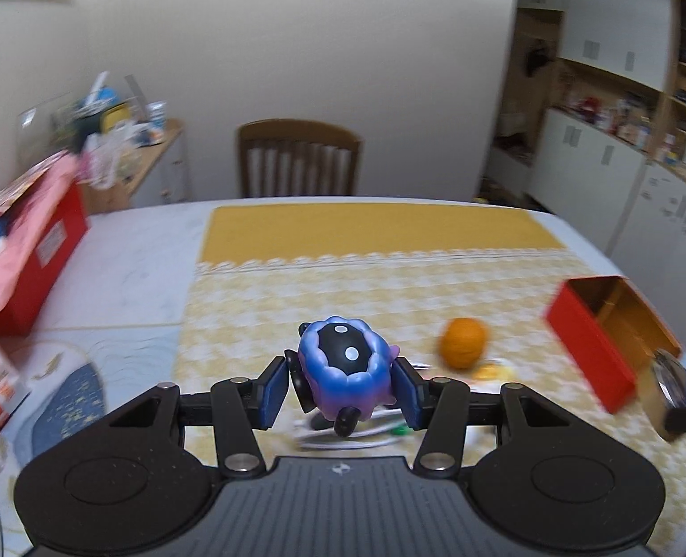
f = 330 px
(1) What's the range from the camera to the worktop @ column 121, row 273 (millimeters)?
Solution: 409 mm
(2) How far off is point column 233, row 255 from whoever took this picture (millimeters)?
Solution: 458 mm
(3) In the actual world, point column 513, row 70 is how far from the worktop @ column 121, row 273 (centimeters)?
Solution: 345.0 cm
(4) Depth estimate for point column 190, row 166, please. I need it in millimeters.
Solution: 1115 mm
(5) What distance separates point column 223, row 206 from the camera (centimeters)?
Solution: 56.9 cm
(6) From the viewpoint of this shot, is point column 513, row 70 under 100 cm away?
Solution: no
